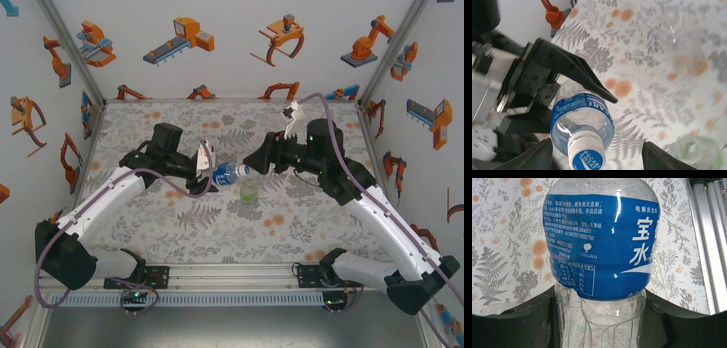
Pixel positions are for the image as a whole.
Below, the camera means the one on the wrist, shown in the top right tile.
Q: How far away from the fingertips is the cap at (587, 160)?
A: 27 millimetres, roughly.
